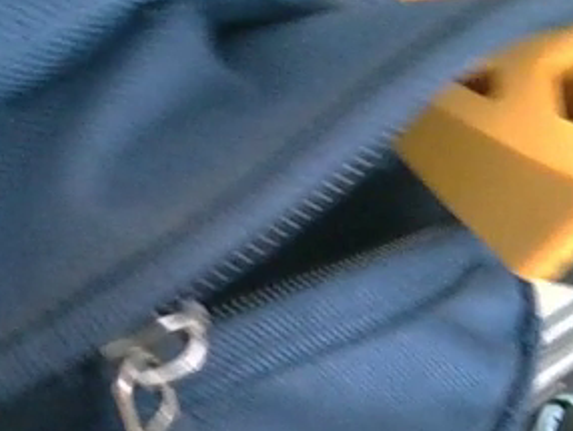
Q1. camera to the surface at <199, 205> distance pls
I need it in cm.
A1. The surface at <199, 205> sits about 8.3 cm away.

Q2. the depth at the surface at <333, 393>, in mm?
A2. The surface at <333, 393> sits about 123 mm away.

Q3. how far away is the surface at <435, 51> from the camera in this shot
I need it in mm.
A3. 94 mm.

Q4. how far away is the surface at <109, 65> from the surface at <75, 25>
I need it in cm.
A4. About 0.6 cm apart.

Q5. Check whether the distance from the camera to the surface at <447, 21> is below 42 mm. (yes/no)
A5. No.

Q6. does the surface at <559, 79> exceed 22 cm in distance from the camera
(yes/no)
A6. No.

